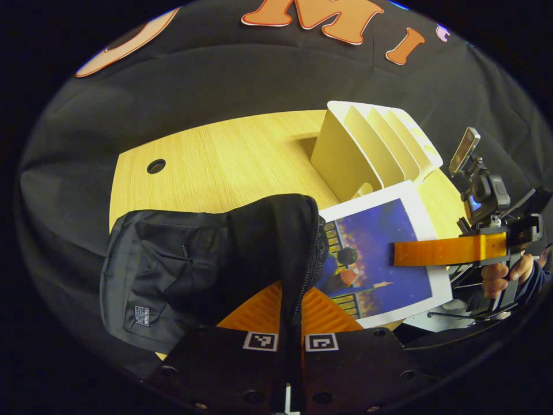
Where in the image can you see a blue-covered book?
(383, 242)

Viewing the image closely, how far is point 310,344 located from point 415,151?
0.58 meters

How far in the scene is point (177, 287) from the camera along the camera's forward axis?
25.0 centimetres

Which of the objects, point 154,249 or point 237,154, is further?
point 237,154

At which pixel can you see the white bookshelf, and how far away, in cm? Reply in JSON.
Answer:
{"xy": [371, 150], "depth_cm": 35.1}

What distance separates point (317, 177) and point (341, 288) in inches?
13.15

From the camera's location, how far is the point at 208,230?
0.952 feet

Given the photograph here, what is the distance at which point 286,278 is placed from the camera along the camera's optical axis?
0.13 meters

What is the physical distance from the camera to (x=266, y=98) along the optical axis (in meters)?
0.48

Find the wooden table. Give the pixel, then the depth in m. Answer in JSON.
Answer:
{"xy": [222, 161], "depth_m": 0.436}

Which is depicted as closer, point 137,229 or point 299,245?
point 299,245

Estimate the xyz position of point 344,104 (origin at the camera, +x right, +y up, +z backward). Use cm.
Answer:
(15.1, 27.0, -34.1)

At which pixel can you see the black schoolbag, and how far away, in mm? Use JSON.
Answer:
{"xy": [175, 271], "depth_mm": 263}

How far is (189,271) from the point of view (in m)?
0.27

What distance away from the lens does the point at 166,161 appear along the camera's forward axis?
42.4cm

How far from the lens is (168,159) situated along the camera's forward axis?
1.402ft

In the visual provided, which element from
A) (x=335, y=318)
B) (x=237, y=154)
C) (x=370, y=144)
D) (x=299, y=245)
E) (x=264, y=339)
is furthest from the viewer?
(x=237, y=154)

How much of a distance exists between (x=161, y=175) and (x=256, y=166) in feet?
0.82

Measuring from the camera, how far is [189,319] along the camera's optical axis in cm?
22.7

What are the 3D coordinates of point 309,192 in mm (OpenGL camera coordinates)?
(75, 40, -415)

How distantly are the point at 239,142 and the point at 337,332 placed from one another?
1.681ft
